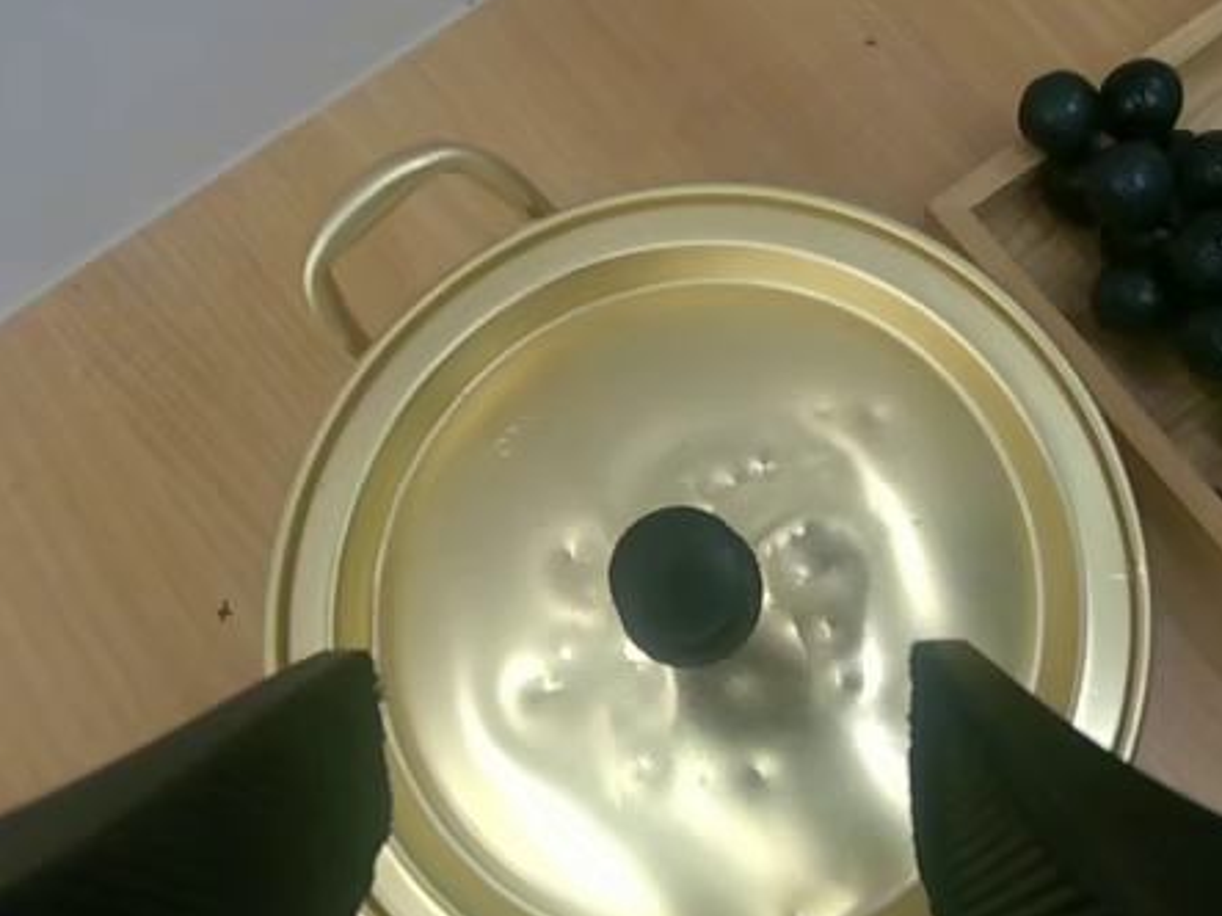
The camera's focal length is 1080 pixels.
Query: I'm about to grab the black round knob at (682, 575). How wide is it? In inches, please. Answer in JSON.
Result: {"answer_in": 1.1}
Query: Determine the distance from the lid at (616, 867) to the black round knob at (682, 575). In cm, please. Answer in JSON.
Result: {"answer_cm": 6.2}
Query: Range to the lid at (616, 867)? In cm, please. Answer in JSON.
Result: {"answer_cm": 20.2}
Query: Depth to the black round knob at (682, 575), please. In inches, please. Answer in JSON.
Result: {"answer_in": 7.3}
